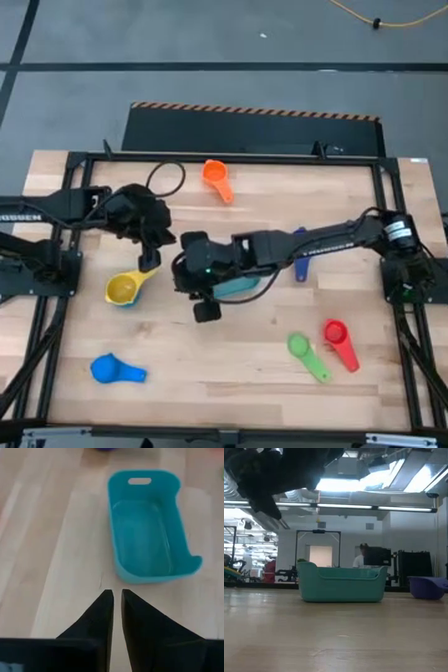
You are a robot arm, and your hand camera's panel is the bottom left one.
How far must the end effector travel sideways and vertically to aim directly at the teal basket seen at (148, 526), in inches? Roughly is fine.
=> right: 3 inches, then up: 0 inches
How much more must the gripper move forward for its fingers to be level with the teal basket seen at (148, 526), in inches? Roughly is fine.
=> 9 inches
